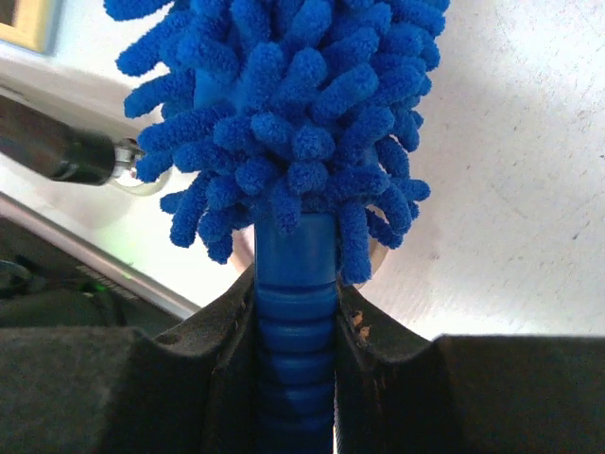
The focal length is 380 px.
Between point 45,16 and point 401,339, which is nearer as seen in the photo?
point 401,339

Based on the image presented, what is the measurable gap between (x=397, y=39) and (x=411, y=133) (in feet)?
0.09

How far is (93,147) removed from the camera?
172 mm

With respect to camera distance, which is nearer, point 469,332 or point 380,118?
point 380,118

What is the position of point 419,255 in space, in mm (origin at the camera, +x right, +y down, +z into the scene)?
(59, 12, 188)

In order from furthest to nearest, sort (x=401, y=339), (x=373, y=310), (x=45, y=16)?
(x=45, y=16)
(x=373, y=310)
(x=401, y=339)

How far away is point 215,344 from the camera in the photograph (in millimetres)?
70

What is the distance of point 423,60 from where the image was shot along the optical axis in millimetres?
91

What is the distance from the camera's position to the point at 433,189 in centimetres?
18.3

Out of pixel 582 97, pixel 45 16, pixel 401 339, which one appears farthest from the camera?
pixel 45 16

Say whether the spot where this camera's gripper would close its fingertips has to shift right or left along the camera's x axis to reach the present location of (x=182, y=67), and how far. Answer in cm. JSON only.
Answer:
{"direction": "left", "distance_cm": 2.8}

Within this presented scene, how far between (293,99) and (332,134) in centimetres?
1.3

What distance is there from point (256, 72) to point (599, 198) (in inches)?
6.55

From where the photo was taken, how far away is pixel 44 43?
22.1cm

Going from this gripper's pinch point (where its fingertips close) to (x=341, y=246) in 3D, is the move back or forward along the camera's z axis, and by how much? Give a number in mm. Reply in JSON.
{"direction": "back", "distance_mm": 47}

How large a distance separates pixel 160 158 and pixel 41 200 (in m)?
0.20

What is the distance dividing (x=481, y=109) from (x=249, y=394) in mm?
161

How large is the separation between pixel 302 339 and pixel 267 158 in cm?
4.7

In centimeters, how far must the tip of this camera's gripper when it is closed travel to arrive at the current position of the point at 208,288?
9.0

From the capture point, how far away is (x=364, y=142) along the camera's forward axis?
0.291 feet

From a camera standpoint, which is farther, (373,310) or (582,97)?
(582,97)

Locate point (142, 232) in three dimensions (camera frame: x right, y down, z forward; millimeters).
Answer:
(-97, 1, 228)

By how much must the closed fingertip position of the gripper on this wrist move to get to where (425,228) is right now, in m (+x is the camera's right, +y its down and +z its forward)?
(0.063, -0.019, 0.036)

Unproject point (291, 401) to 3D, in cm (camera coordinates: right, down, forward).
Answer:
(-0.3, 4.4, 9.6)

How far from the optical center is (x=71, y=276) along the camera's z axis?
0.754 feet

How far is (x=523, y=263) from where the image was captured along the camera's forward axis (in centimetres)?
17.6

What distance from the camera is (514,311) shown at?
179mm
